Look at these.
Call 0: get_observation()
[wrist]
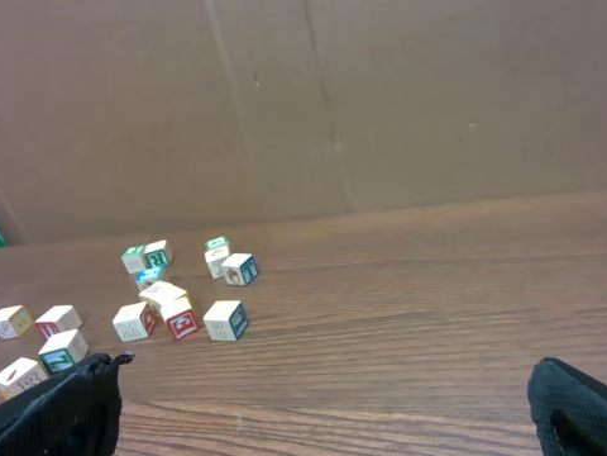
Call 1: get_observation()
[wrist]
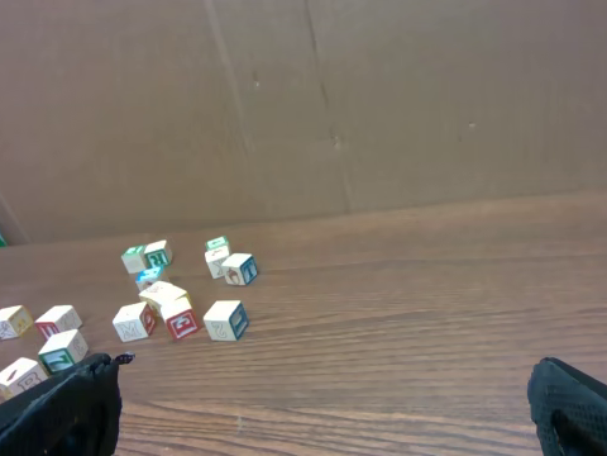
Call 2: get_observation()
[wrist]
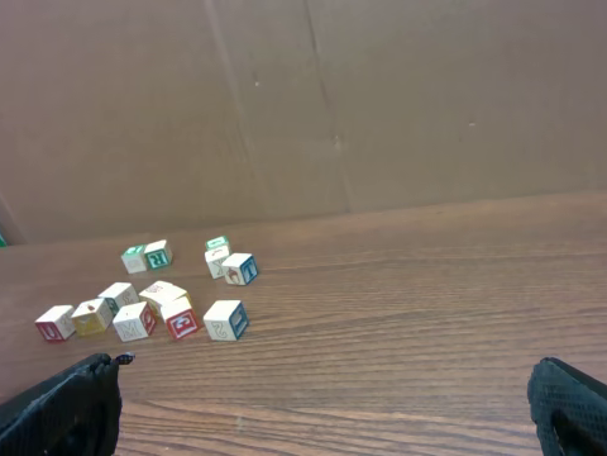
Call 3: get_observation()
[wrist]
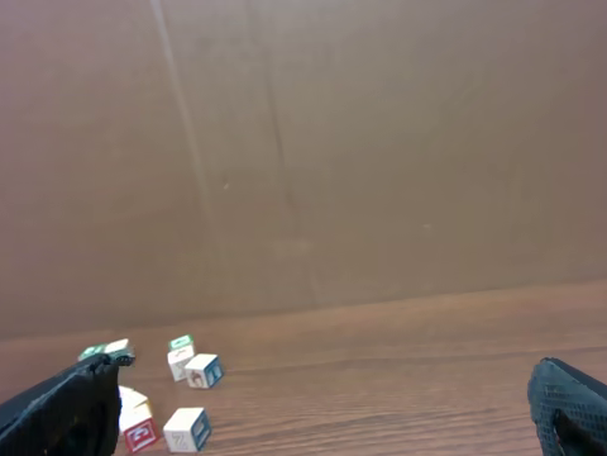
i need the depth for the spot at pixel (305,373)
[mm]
509 millimeters
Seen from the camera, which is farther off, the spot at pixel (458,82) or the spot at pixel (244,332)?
the spot at pixel (244,332)
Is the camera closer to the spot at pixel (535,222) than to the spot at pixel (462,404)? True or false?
false
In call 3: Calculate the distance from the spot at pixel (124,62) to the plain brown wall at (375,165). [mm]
409 millimeters
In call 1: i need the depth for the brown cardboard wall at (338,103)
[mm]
583 millimeters
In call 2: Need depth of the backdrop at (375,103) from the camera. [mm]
568 millimeters
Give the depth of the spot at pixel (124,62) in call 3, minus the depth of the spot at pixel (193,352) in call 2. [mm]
210 millimeters
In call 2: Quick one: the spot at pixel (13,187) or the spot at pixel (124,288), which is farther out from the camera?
the spot at pixel (13,187)
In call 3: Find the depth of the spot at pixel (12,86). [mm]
707 millimeters
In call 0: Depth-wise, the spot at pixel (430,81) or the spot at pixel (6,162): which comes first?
the spot at pixel (430,81)
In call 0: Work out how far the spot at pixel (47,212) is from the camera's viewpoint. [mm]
895 millimeters
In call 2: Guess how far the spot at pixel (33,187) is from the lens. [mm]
873 millimeters
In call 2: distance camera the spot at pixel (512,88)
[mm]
506 millimeters
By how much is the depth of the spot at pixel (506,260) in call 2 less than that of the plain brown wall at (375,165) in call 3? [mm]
161 millimeters
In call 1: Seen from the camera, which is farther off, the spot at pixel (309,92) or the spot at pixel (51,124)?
the spot at pixel (51,124)
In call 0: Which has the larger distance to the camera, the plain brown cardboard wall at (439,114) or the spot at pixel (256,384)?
the plain brown cardboard wall at (439,114)
